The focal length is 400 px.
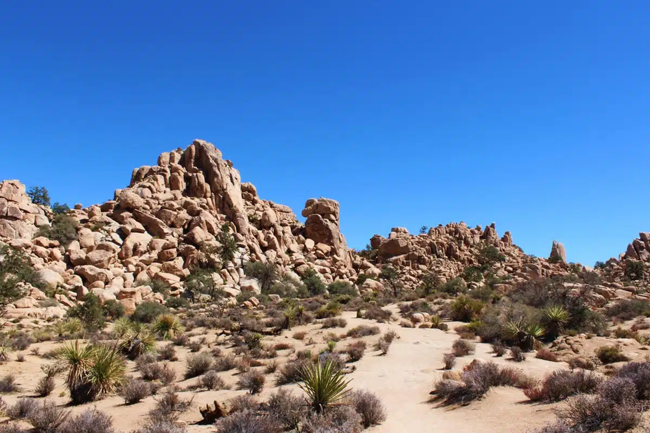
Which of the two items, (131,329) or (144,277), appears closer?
(131,329)

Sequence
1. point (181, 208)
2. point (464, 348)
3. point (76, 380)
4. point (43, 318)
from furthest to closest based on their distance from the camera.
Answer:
point (181, 208) > point (43, 318) > point (464, 348) > point (76, 380)

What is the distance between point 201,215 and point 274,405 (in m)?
41.4

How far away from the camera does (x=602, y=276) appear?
48.1 m

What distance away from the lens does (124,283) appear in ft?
113

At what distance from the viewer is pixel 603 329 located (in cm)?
1878

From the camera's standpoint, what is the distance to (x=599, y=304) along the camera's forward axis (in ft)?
89.6

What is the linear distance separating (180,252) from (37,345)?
80.6 feet

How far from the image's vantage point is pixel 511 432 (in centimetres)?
734

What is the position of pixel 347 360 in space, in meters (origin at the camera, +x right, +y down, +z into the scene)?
(0.86, 5.50, 15.30)

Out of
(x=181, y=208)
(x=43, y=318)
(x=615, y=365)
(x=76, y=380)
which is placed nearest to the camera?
(x=76, y=380)

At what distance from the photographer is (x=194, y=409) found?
32.5ft

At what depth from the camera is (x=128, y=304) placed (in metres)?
28.9

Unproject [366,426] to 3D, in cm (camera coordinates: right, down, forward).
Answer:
(89, 449, 855)

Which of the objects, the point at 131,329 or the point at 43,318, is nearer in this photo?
the point at 131,329

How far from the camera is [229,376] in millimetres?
13570

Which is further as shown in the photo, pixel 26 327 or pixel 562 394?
pixel 26 327

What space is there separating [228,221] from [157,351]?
3530 cm

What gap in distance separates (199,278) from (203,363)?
79.3ft

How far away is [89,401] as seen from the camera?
35.0 ft

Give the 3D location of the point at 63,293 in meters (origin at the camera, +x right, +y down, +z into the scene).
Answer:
(-19.87, 5.86, 30.34)

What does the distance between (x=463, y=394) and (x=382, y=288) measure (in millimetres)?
36151

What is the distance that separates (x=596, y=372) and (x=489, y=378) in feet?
15.2
